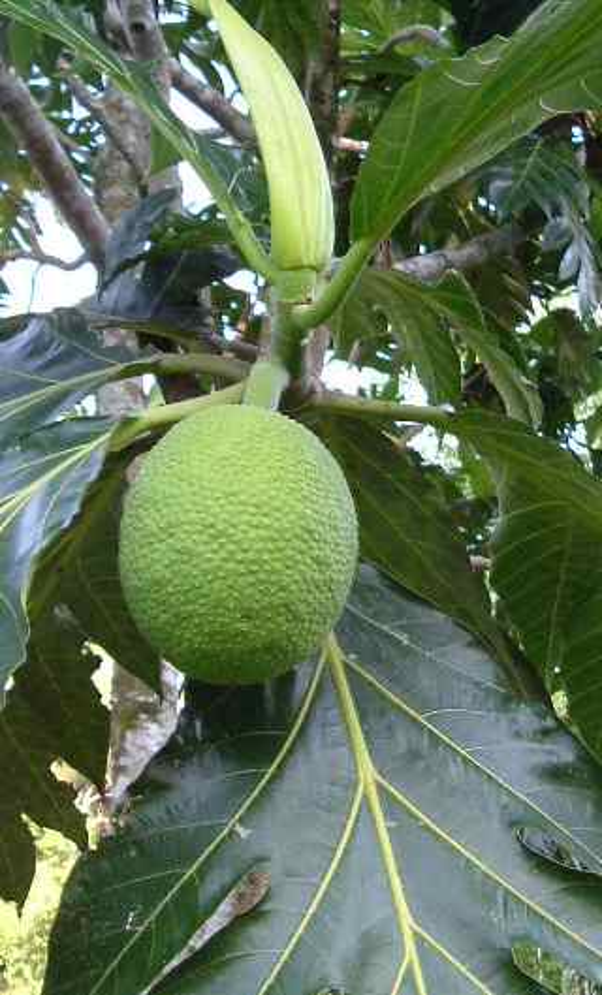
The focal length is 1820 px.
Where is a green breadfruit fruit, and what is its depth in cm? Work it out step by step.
Pixel: (237, 544)
Endpoints: (226, 683), (249, 407)
Span in the image = √((249 − 226)² + (683 − 407)²) = 277 px
Physical span ≈ 15.8 cm
Depth = focal length × physical span / span in the image = 1820 × 15.8 / 277 = 103.8 cm
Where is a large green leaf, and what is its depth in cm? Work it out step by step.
Pixel: (409, 525)
Endpoints: (335, 418), (501, 651)
Span in the image = √((501 − 335)² + (651 − 418)²) = 286 px
Physical span ≈ 20.7 cm
Depth = focal length × physical span / span in the image = 1820 × 20.7 / 286 = 131.7 cm
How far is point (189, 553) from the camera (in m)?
1.024
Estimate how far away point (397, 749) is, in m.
1.192
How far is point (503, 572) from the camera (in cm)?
130.8
